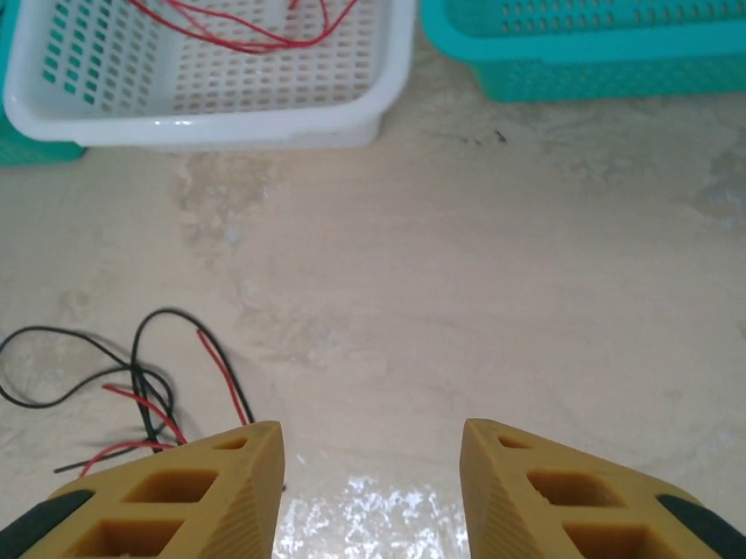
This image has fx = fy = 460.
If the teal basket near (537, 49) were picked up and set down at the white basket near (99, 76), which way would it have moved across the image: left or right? left
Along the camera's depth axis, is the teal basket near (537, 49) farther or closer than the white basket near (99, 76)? closer
